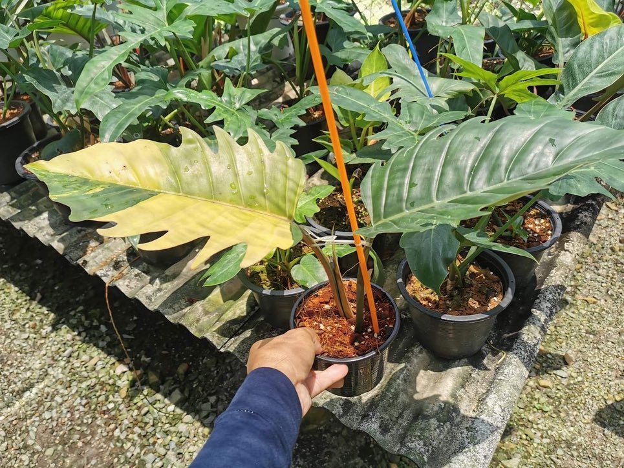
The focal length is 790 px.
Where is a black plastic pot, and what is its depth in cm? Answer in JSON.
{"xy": [457, 326], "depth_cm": 110.4}
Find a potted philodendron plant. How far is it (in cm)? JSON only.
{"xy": [205, 207], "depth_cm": 82.4}
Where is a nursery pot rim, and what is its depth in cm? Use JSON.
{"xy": [461, 317], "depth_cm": 109.2}
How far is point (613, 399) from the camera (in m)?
1.293
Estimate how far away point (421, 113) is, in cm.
110.6
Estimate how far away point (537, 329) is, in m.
1.202
